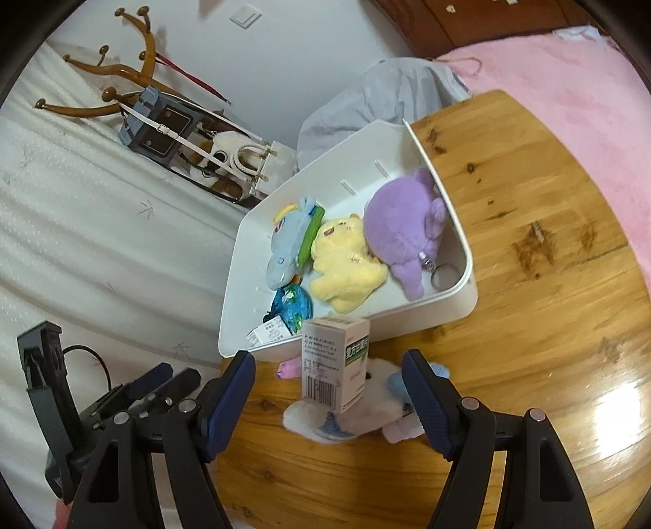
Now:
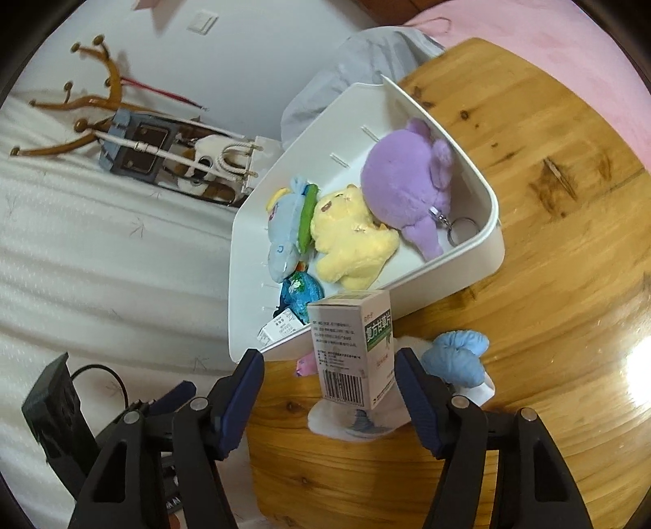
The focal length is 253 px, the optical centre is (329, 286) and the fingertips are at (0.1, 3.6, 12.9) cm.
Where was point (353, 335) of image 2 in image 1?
[335, 351]
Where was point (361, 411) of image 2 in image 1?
[331, 415]
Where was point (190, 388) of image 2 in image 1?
[167, 370]
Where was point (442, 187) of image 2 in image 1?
[433, 237]
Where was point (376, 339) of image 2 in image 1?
[353, 358]
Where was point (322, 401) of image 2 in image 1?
[299, 402]
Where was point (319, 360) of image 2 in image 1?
[304, 367]
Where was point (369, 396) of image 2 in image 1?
[340, 402]
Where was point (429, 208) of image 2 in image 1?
[418, 252]
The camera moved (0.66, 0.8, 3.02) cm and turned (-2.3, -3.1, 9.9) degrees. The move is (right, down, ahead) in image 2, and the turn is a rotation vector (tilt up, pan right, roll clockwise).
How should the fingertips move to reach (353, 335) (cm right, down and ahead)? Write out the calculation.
Match in image 1: (335, 351)
Lens distortion: small
Corrected for the turn = (335, 351) rotated by (2.3, 3.1, -9.9) degrees = (359, 337)
Disparity in x = 359 - 353 = 6 px, too small to triangulate
Estimated depth ≈ 11.8 cm
Right of the camera = (x - centre x) * depth / focal length = (353 - 329) * 11.8 / 253 = 1.1 cm
Down from the camera = (y - centre y) * depth / focal length = (335 - 286) * 11.8 / 253 = 2.3 cm
Offset = (right, down, depth) - fingertips = (1.1, 2.3, 11.8) - (0.1, 3.6, 12.9) = (1.0, -1.3, -1.1) cm
Between the fingers? maybe
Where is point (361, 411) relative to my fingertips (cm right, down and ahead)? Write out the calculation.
Match in image 1: (331, 415)
Lens distortion: too large to triangulate
Estimated depth ≈ 15.9 cm
Right of the camera ≈ 2.2 cm
Down from the camera ≈ 8.7 cm
Offset = (right, down, depth) - fingertips = (2.2, 8.7, 15.9) - (0.1, 3.6, 12.9) = (2.1, 5.1, 3.0) cm
Between the fingers? no
